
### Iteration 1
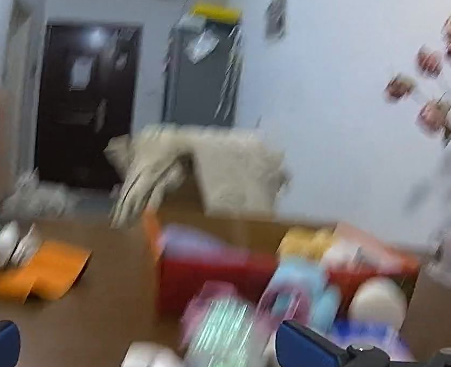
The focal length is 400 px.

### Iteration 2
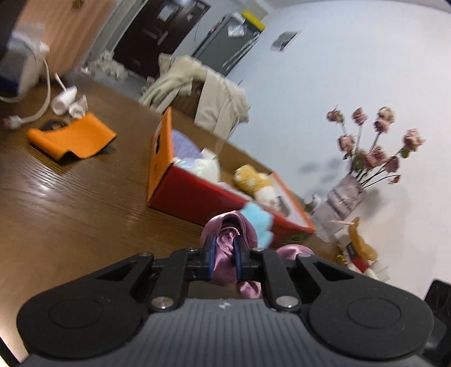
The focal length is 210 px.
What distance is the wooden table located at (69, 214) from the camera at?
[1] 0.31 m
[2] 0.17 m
[2] 0.17 m
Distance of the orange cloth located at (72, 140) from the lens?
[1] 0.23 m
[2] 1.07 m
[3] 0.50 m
[1] 0.23 m
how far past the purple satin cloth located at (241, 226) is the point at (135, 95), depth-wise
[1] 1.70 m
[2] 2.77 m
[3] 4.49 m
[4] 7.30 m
[2] 2.77 m
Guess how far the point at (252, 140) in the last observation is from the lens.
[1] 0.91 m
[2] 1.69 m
[2] 1.69 m
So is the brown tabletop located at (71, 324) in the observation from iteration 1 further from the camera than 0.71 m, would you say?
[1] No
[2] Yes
[1] No
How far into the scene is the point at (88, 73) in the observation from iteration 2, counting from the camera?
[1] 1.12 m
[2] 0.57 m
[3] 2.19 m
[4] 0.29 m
[3] 2.19 m
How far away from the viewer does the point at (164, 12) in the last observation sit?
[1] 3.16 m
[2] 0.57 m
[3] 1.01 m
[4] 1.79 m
[1] 3.16 m
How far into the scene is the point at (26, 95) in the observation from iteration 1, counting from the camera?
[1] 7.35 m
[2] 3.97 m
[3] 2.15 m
[2] 3.97 m
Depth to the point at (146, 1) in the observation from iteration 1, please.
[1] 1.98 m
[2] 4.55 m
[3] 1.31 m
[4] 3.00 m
[2] 4.55 m
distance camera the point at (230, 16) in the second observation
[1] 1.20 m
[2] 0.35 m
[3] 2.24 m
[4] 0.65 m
[3] 2.24 m
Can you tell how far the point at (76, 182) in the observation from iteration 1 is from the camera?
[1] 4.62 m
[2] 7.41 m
[1] 4.62 m
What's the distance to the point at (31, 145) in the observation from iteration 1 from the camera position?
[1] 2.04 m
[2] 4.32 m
[2] 4.32 m
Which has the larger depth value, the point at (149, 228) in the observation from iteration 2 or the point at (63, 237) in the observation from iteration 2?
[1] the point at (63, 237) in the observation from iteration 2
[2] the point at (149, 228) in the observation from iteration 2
[2] the point at (149, 228) in the observation from iteration 2
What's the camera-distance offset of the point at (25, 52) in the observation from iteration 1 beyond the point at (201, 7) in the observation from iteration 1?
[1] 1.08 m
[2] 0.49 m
[2] 0.49 m
